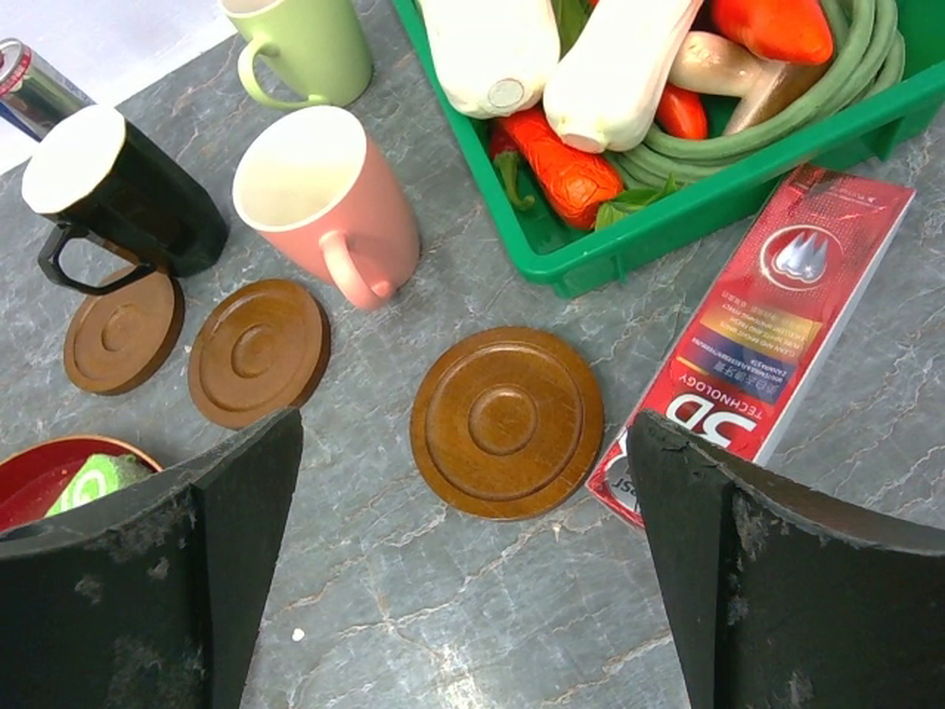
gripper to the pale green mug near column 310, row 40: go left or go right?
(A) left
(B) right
A
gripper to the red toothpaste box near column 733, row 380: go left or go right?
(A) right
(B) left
A
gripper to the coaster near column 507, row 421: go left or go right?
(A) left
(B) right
B
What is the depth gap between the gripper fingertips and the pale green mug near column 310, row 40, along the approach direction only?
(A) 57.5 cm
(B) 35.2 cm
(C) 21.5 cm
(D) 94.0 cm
B
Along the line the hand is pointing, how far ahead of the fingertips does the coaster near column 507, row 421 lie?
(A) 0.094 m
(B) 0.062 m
A
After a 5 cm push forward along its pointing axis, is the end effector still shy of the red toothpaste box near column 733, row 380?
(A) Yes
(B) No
A
